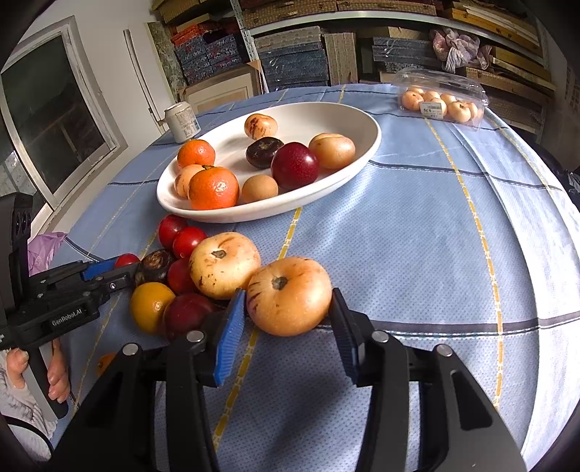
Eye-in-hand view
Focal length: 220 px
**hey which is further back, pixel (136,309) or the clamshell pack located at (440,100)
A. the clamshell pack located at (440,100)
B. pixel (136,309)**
A. the clamshell pack located at (440,100)

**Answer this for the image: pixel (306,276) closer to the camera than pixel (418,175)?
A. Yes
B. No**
A. Yes

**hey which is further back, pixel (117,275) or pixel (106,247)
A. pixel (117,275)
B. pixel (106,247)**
B. pixel (106,247)

